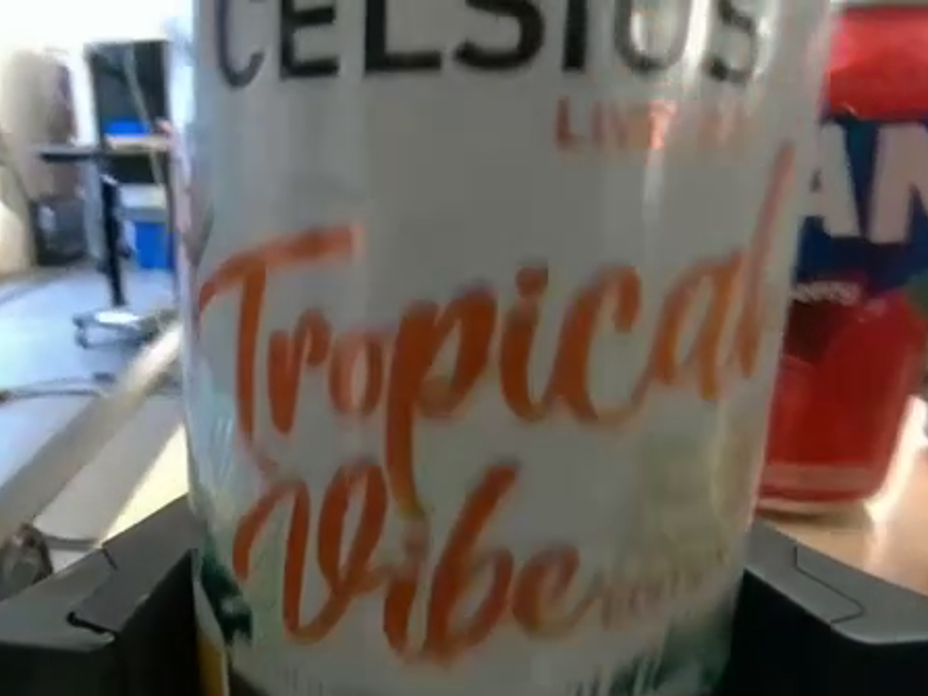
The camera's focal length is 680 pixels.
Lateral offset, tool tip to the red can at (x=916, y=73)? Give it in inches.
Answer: 4.5 in to the right
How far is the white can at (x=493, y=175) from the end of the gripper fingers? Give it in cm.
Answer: ~7.1 cm
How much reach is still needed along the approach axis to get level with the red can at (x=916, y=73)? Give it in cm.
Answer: ~6.9 cm
